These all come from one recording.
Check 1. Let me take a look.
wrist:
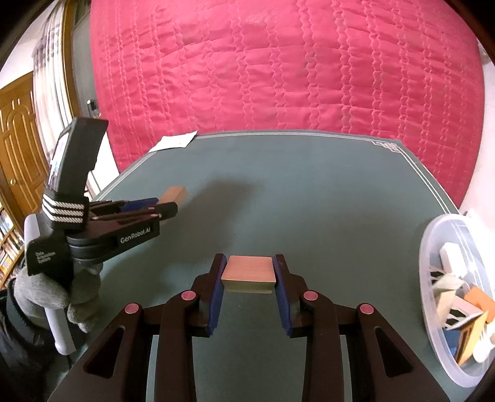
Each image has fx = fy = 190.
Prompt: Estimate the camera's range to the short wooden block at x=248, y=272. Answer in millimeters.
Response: 101mm.

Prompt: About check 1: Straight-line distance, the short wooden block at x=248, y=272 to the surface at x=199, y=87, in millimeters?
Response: 610mm.

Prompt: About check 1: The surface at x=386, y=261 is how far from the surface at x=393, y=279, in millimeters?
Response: 22mm.

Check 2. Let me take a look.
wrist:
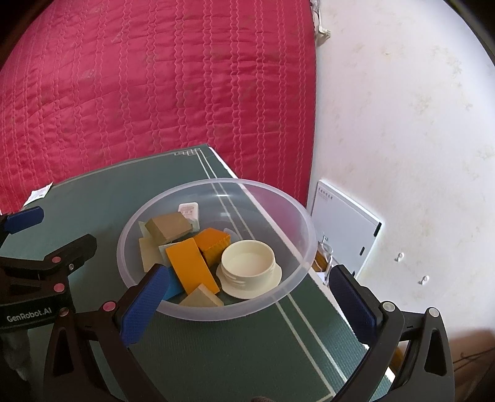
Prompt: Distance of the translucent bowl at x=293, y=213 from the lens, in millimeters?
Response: 242mm.

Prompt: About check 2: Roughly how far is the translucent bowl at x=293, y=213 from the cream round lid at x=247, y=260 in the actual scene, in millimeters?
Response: 97mm.

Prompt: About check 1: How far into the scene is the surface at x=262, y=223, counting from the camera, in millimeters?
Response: 230mm.

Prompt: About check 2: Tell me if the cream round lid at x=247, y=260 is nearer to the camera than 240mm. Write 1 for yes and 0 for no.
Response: 1

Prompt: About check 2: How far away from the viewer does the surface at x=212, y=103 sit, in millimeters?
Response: 596mm.

